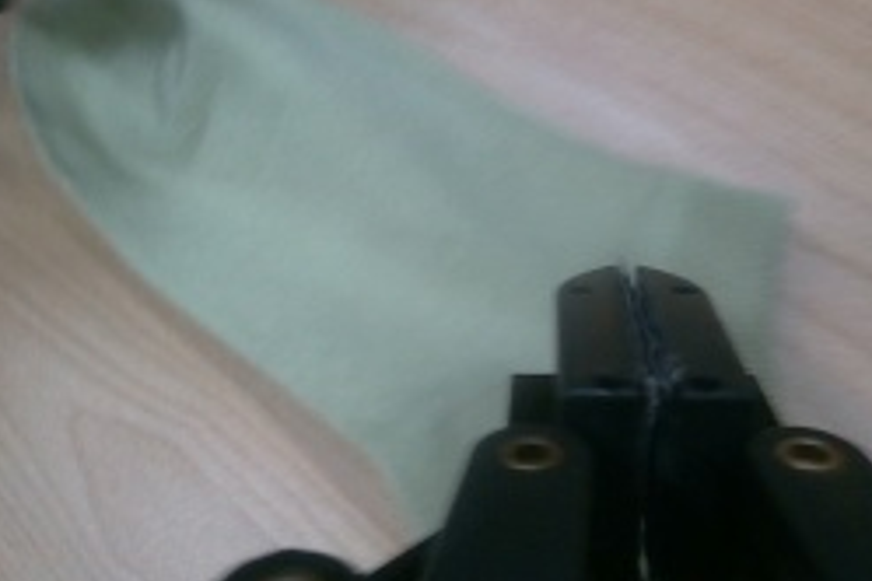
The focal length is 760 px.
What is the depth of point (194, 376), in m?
0.16
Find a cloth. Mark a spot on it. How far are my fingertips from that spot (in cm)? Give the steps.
Where the fingertips would meet: pixel (608, 344), depth ≈ 11.2 cm
Cloth: pixel (334, 211), depth ≈ 16.9 cm
Ahead = object depth − fingertip depth = 16.9 − 11.2 = 5.7 cm
Right of the fingertips ≈ -5.6 cm
Down from the fingertips ≈ -2.6 cm
Distance = √(ahead² + right² + down²) = √(5.7² + (-5.6)² + (-2.6)²) = 8.4 cm
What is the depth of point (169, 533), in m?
0.15
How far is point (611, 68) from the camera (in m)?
0.18
